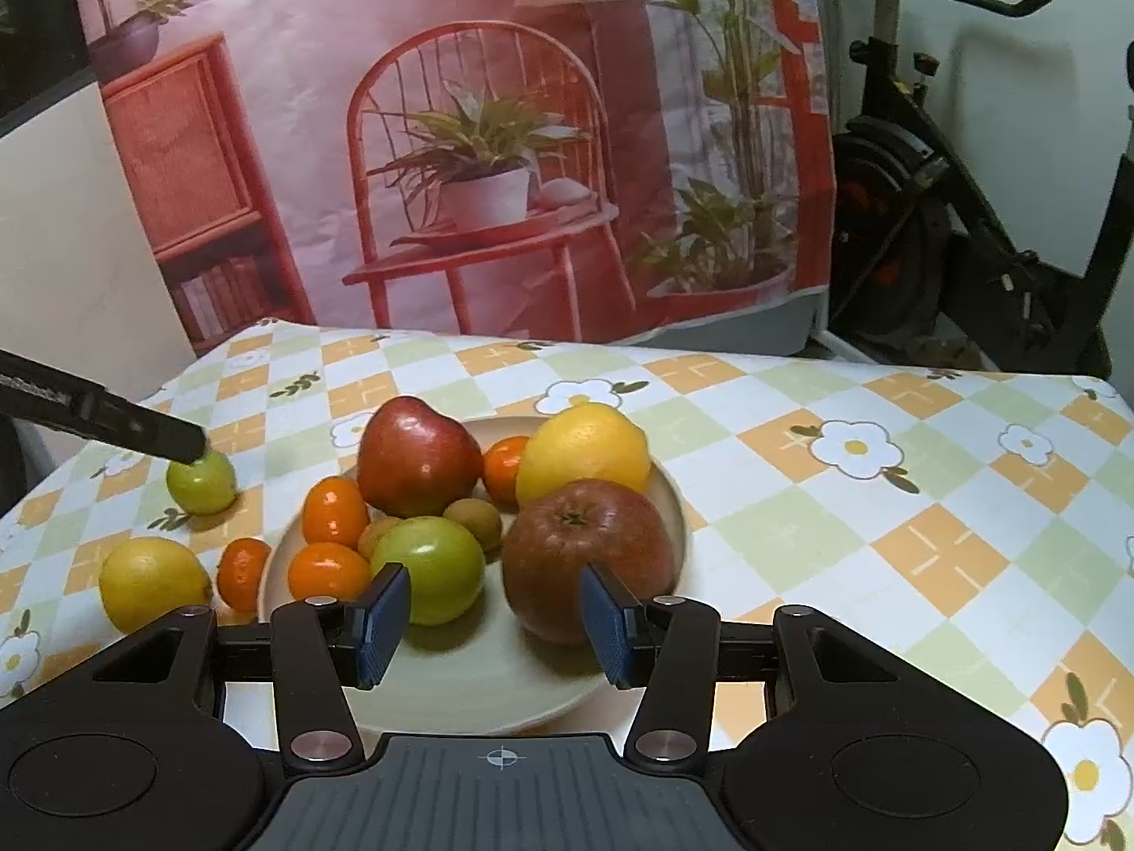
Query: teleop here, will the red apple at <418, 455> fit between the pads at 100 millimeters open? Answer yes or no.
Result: yes
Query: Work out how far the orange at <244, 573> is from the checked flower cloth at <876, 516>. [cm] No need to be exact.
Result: 31 centimeters
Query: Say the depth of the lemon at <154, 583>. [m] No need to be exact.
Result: 0.24 meters
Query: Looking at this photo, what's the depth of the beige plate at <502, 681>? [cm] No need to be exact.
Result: 22 centimeters
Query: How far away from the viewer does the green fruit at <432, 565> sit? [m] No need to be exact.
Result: 0.22 meters
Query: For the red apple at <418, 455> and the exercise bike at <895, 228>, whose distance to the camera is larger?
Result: the exercise bike
